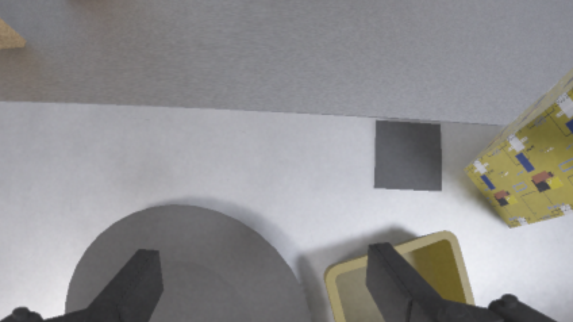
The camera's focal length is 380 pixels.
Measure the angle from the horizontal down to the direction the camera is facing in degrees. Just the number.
75

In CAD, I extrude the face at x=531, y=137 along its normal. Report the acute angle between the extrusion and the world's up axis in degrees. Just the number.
90

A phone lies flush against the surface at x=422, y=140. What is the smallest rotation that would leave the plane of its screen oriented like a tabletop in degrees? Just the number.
0

